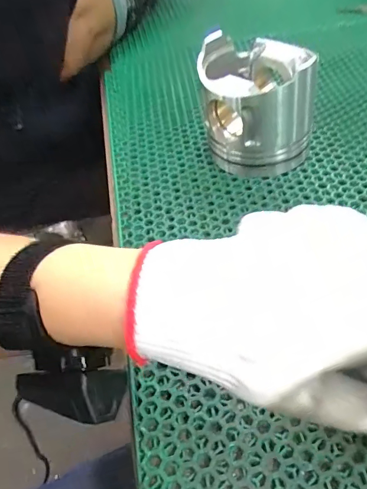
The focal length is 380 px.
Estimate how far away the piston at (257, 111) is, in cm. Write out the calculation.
Opposite edges: (257, 38), (257, 177)
Actual size ≈ 14.3 cm
Apparent size = 177 − 38 = 139 px
Distance from the camera = focal length × actual size / apparent size = 380 × 14.3 / 139 = 39.1 cm
